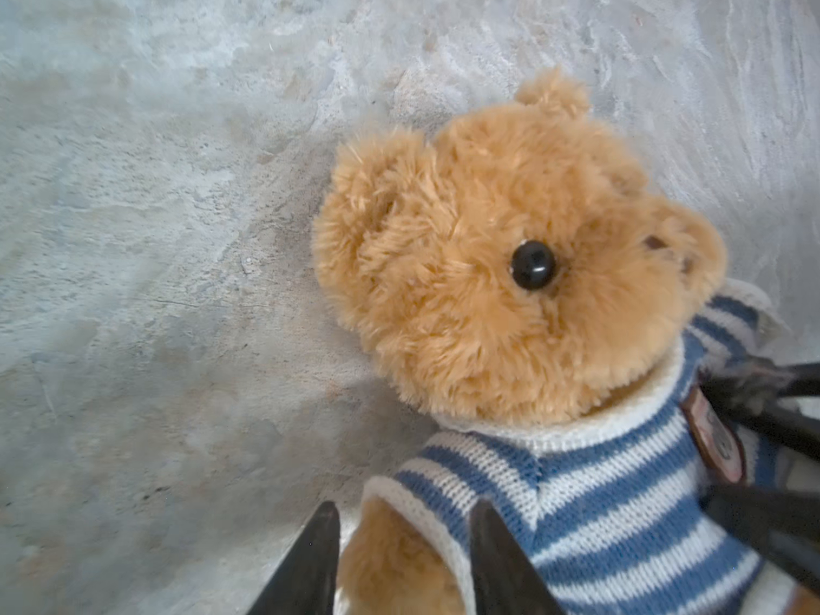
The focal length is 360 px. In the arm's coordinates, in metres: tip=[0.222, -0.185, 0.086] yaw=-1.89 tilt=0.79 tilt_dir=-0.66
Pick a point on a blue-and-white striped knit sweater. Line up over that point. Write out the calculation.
Blue-and-white striped knit sweater: pixel (592, 485)
Spot straight below the gripper: (370, 495)
Gap right in the image ≈ 0.071 m
Gap up in the image ≈ 0.003 m
Image right, in the arm's axes = (cos(yaw), sin(yaw)) = (cos(-1.89), sin(-1.89)) = (-0.314, -0.949)
Image up, in the arm's axes = (-sin(yaw), cos(yaw)) = (0.949, -0.314)
Move = gap right × image right + gap up × image up = 0.071 × (-0.314, -0.949) + 0.003 × (0.949, -0.314) = (-0.019, -0.068) m
Target = tip + move = (0.222, -0.185) + (-0.019, -0.068) = (0.203, -0.253) m
Length of the move = √((-0.019)² + (-0.068)²) = 0.071 m
Lined up to begin with (within 0.02 m)? 0.071 ≥ 0.02, so no
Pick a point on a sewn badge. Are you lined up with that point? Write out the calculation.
Sewn badge: pixel (719, 444)
Spot straight below the gripper: (370, 495)
Gap right in the image ≈ 0.127 m
Gap up in the image ≈ 0.014 m
Image right, in the arm's axes = (cos(yaw), sin(yaw)) = (cos(-1.89), sin(-1.89)) = (-0.314, -0.949)
Image up, in the arm's axes = (-sin(yaw), cos(yaw)) = (0.949, -0.314)
Move = gap right × image right + gap up × image up = 0.127 × (-0.314, -0.949) + 0.014 × (0.949, -0.314) = (-0.027, -0.125) m
Target = tip + move = (0.222, -0.185) + (-0.027, -0.125) = (0.195, -0.310) m
Length of the move = √((-0.027)² + (-0.125)²) = 0.128 m
Lined up (within 0.02 m)? 0.128 ≥ 0.02, so no
